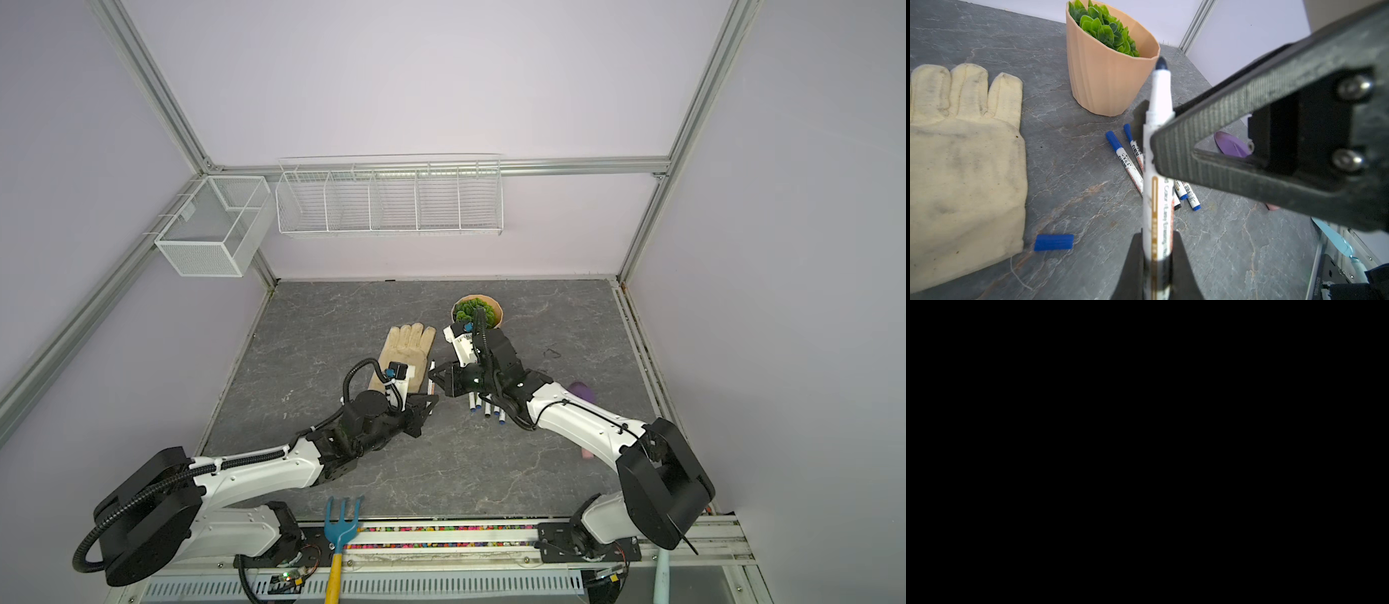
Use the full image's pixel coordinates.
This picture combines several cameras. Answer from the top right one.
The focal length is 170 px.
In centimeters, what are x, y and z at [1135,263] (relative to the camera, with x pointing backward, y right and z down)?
(-6.3, -0.7, 4.1)

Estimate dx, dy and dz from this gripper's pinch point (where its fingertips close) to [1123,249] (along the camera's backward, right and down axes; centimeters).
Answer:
(-10.8, -3.4, 6.3)

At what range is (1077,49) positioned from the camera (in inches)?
8.43

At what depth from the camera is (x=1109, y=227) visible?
8.24 inches

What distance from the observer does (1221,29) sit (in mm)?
619

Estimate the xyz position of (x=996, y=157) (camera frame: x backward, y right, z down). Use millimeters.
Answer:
(-187, -175, 11)

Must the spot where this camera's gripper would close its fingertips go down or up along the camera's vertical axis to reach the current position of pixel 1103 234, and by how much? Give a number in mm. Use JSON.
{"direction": "down", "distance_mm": 47}

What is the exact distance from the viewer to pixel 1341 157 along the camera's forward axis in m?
0.054

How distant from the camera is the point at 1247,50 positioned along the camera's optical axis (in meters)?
0.564

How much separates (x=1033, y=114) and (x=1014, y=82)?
5.4 centimetres

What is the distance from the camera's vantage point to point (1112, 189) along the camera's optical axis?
0.237 m

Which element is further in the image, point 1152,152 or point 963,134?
point 963,134

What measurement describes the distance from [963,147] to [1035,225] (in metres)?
0.110

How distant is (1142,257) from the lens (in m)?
0.068

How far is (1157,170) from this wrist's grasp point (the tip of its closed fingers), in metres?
0.056

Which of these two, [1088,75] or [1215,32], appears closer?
[1088,75]

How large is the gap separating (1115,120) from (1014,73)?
0.563 ft

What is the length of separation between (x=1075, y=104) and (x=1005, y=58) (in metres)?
0.131

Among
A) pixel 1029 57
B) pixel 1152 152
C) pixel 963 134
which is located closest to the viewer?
pixel 1152 152

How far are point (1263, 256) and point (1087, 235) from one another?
0.966 feet

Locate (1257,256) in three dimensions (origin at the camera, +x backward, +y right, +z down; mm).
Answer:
(-285, 178, 172)

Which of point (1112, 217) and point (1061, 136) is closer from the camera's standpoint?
point (1112, 217)

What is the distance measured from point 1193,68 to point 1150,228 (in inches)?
25.92

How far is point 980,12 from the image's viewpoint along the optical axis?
0.313 m

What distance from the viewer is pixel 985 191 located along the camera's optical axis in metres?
0.170

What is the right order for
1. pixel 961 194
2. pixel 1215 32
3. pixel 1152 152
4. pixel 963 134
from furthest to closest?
1. pixel 1215 32
2. pixel 963 134
3. pixel 961 194
4. pixel 1152 152

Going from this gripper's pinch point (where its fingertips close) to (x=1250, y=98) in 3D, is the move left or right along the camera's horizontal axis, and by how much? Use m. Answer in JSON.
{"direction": "right", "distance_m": 0.029}
